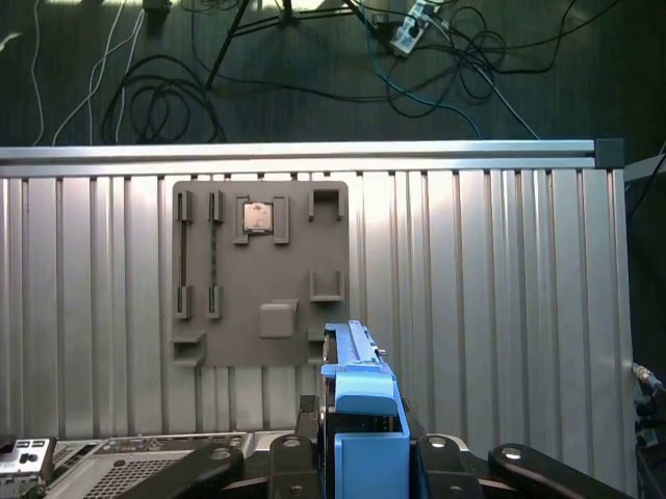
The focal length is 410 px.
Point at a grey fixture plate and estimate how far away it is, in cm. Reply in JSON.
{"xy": [260, 283], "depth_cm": 48.5}
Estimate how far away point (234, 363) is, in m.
0.484
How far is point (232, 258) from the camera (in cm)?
48.4
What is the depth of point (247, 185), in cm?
48.9
